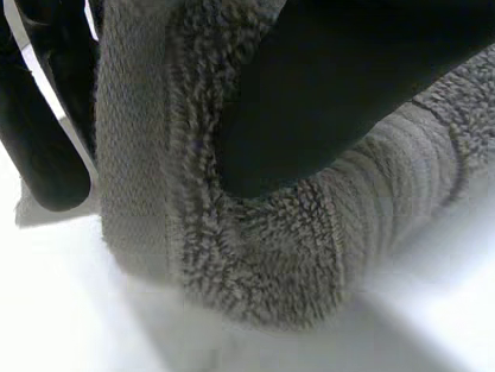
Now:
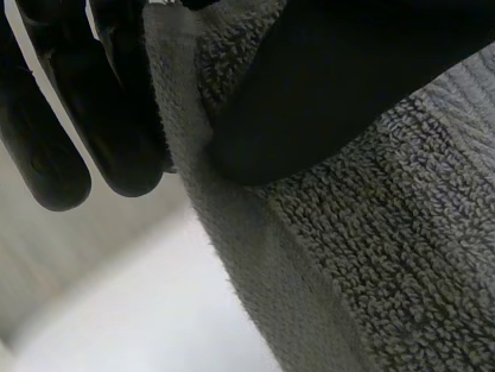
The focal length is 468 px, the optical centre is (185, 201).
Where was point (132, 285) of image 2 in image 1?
out of view
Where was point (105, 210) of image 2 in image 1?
out of view
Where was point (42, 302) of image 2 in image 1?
out of view
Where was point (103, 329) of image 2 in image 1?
out of view
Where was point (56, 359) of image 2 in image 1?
out of view
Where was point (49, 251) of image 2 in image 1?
out of view
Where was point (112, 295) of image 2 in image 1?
out of view
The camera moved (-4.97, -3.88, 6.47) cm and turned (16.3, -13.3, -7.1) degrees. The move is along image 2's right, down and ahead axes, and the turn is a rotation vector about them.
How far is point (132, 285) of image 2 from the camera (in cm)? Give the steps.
Same point in image 1: out of view, so can't triangulate
Depth by eye ~ 53.6 cm
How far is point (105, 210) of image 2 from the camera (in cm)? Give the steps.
Same point in image 1: out of view, so can't triangulate
Depth by eye ~ 62.6 cm
